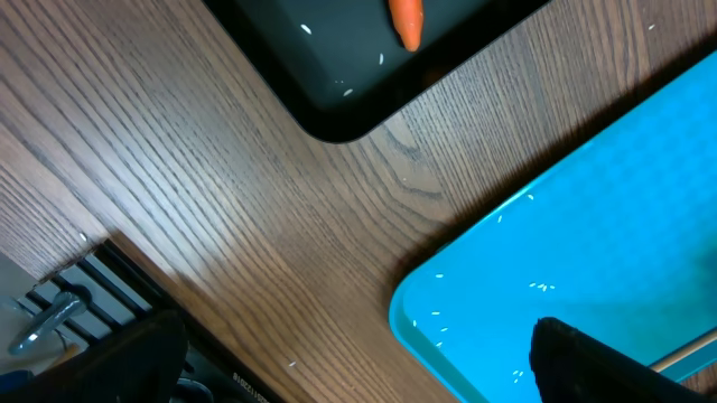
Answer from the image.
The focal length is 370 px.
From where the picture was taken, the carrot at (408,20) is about 191 mm away.
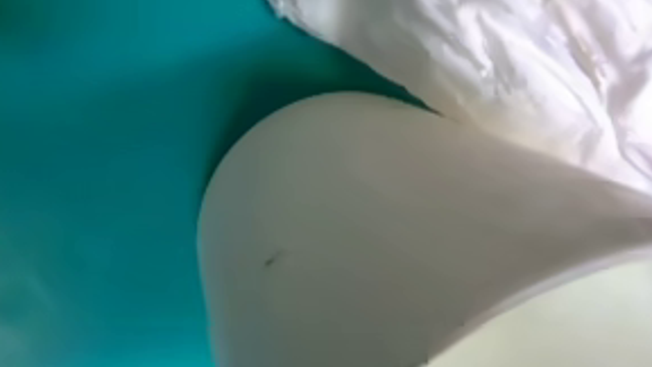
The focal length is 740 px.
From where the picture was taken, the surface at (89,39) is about 130 mm away.
